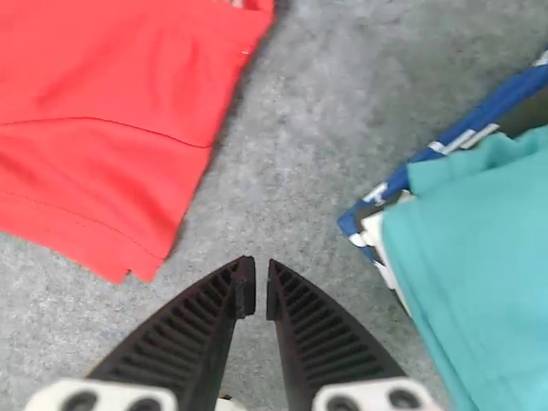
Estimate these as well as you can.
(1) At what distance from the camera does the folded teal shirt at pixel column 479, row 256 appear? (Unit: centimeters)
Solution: roughly 17.6 centimetres
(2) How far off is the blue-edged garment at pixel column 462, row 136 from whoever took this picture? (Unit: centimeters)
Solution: roughly 21.3 centimetres
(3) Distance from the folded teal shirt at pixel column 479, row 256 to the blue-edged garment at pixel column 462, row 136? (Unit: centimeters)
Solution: roughly 7.2 centimetres
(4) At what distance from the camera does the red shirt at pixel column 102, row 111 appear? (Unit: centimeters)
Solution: roughly 21.1 centimetres
